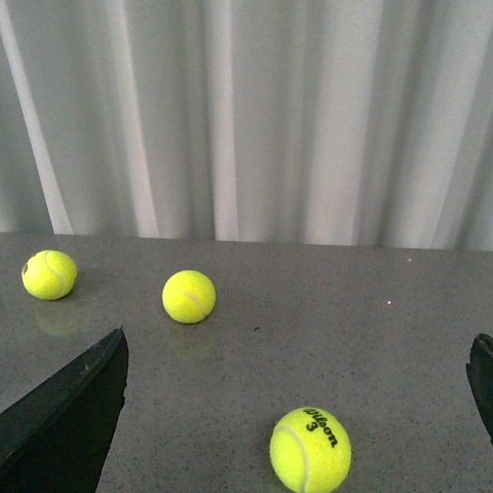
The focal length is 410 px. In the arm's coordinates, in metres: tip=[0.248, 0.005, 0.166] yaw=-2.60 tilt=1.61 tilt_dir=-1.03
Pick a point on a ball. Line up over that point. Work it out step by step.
Ball: pixel (309, 446)
Going straight down, the gripper lands: below the picture
Gap right in the picture ≈ 0.027 m
Gap up in the picture ≈ 0.131 m
Picture right, in the arm's axes = (cos(yaw), sin(yaw)) = (cos(-2.60), sin(-2.60)) = (-0.857, -0.516)
Picture up, in the arm's axes = (-sin(yaw), cos(yaw)) = (0.516, -0.857)
Move = gap right × picture right + gap up × picture up = 0.027 × (-0.857, -0.516) + 0.131 × (0.516, -0.857) = (0.044, -0.126) m
New position = tip + move = (0.248, 0.005) + (0.044, -0.126) = (0.292, -0.121) m
Length of the move = √(0.044² + (-0.126)²) = 0.133 m
Lined up before moving (within 0.02 m)? 0.133 ≥ 0.02, so no
